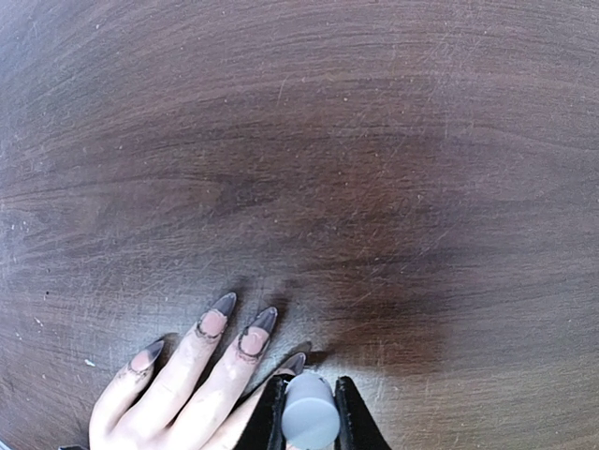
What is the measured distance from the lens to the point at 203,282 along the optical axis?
0.455 feet

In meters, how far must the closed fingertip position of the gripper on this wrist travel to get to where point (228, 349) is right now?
0.040

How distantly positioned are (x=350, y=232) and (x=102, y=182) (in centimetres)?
13.5

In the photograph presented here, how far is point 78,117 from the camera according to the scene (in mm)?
157

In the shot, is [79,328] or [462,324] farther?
[79,328]

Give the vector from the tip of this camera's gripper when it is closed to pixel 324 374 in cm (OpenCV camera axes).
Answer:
(0.7, 1.2, 3.6)

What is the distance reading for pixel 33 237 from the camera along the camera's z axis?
16.7 cm

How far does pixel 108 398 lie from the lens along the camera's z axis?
0.131 m

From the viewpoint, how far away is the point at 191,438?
115 mm

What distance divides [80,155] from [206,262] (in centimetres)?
10.9

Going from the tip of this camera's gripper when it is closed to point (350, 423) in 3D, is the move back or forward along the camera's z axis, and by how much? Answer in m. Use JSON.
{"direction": "back", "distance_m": 0.032}

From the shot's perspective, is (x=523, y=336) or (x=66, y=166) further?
(x=66, y=166)

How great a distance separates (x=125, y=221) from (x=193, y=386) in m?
0.089

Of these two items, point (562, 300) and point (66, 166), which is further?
point (66, 166)

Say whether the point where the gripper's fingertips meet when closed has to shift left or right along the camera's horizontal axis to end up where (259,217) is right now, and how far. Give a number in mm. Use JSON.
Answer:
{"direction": "left", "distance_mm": 20}

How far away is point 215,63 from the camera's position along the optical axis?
137 mm

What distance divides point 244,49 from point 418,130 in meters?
0.089

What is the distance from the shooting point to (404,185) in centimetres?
12.2

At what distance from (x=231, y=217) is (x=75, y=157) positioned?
116 millimetres

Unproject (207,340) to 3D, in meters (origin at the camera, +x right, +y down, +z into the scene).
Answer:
(-0.040, 0.048, 0.120)

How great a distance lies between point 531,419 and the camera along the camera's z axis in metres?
0.108

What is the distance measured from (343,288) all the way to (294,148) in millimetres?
61

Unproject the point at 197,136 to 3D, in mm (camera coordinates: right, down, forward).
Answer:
(-50, -40, 139)

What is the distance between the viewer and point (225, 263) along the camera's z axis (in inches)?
5.37

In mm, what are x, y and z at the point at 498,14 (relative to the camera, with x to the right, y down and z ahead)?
(94, -100, 110)
